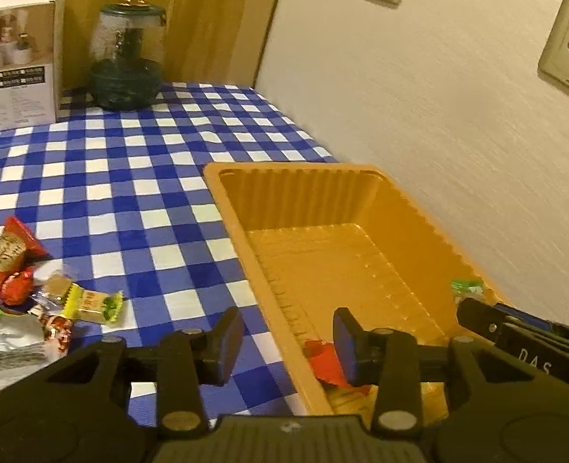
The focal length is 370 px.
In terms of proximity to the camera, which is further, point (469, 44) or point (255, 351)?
point (469, 44)

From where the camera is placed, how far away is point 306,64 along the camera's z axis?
0.58 meters

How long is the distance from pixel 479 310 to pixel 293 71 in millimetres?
544

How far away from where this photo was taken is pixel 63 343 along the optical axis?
20.6cm

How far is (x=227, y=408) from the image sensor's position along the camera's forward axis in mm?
222

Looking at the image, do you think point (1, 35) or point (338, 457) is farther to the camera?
point (1, 35)

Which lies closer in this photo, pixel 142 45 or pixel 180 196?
pixel 180 196

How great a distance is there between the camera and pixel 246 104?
636mm

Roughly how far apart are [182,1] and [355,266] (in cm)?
53.1

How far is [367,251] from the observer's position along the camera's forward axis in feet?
1.28

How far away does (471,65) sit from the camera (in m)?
0.34

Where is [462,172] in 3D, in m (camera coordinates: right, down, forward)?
(0.199, -0.065, 0.377)

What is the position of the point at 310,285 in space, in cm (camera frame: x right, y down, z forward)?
(2.4, 4.9, 33.2)

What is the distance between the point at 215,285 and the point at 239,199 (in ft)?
0.29

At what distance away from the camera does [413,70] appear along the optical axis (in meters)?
0.41

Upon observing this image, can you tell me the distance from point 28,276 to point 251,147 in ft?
1.16

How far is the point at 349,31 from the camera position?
1.592 feet

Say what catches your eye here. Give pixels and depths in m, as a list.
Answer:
- orange tray (413, 229): 0.360 m
- red packet (324, 360): 0.228 m
